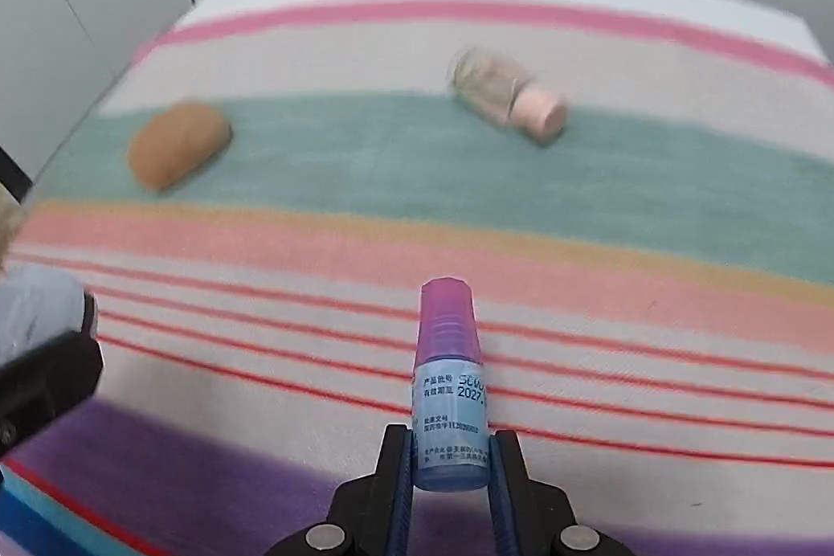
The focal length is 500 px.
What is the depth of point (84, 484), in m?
0.17
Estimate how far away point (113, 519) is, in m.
0.16
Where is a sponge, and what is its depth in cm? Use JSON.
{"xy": [181, 137], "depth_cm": 23.9}
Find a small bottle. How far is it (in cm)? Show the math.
Pixel: (448, 394)
Opposite edges: (413, 386), (483, 383)
Size in pixels = √((483 - 413)² + (386 - 383)²) = 70 px
Actual size ≈ 1.7 cm
Depth = focal length × actual size / size in pixels = 500 × 1.7 / 70 = 12.1 cm
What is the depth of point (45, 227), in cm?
24.5
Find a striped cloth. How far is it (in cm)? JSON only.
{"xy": [707, 322], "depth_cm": 17.2}
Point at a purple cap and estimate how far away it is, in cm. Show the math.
Pixel: (448, 329)
Opposite edges: (419, 322), (474, 319)
Size in pixels = √((474 - 419)² + (322 - 319)²) = 55 px
Actual size ≈ 1.5 cm
Depth = focal length × actual size / size in pixels = 500 × 1.5 / 55 = 13.6 cm
